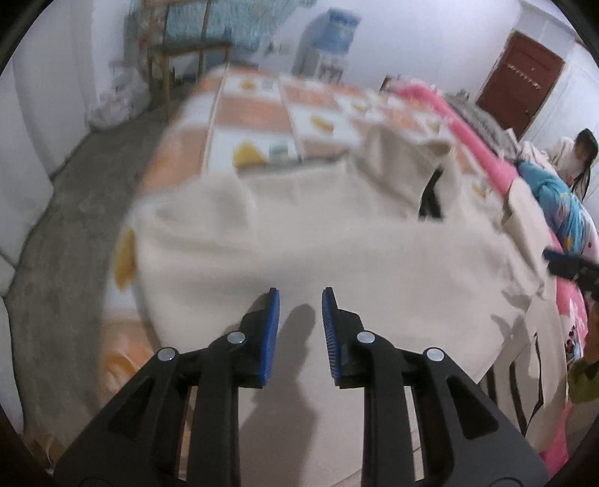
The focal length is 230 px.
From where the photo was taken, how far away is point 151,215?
127 mm

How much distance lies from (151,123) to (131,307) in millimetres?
1280

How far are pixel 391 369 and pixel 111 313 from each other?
158mm

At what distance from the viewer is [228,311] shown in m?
0.116

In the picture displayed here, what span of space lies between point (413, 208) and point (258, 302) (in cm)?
17.4

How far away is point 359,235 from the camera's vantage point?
17.8 cm

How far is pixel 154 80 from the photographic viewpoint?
0.945m

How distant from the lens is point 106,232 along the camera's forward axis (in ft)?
1.928

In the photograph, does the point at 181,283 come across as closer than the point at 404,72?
Yes

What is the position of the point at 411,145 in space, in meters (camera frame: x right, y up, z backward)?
(0.110, 0.094, -0.197)

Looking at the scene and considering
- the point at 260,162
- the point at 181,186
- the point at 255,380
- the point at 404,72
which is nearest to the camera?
the point at 255,380

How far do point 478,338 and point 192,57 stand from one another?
1920 mm

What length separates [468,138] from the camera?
1.436 feet

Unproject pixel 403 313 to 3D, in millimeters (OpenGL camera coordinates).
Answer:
(73, -53, -149)

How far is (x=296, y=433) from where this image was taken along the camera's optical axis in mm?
88

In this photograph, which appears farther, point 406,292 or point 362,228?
point 362,228

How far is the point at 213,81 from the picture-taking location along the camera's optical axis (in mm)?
294
